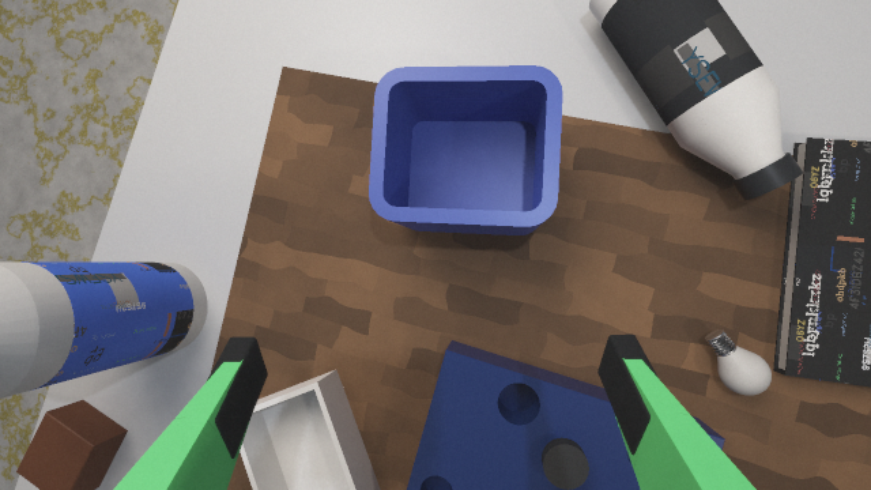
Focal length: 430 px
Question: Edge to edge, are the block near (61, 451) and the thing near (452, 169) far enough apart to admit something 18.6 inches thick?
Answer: no

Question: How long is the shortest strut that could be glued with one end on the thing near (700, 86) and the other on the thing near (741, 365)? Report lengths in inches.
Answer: 3.1 inches

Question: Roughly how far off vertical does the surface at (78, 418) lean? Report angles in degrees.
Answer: 0 degrees

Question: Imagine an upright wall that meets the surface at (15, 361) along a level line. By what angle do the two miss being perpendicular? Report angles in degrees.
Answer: 58 degrees

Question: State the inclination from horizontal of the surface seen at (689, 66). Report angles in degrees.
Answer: 31 degrees

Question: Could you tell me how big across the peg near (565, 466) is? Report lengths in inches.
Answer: 1.0 inches

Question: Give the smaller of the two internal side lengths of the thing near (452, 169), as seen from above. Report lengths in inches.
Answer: 2.7 inches

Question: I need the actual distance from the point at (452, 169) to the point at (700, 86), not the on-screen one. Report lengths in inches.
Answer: 5.9 inches

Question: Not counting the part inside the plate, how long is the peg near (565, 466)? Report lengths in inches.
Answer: 0.3 inches

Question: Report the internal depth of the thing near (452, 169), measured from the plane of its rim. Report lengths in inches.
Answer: 2.6 inches

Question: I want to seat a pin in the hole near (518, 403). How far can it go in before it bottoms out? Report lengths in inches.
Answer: 0.9 inches

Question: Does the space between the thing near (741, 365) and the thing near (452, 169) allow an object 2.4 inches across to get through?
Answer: yes

